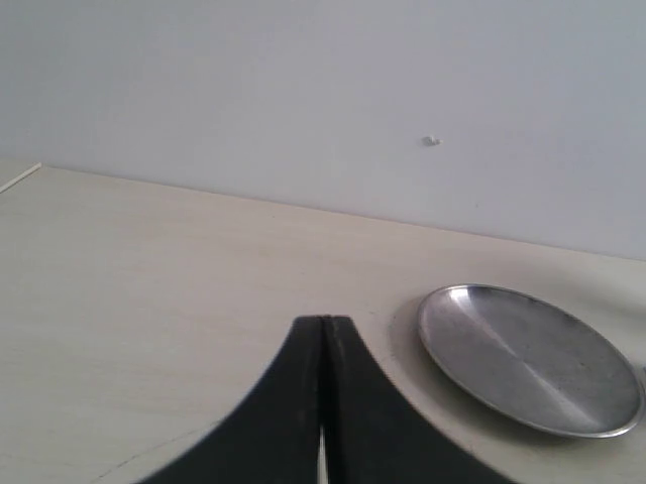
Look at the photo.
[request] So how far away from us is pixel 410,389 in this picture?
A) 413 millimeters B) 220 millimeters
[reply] A
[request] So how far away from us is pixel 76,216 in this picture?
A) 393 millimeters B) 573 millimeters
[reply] B
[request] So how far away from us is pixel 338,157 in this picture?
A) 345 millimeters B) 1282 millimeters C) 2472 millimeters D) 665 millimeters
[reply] D
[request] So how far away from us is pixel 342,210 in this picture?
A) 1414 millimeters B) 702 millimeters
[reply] B
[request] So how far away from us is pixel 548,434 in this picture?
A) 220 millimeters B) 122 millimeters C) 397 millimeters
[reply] C
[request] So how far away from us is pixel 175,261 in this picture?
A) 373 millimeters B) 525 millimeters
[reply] B
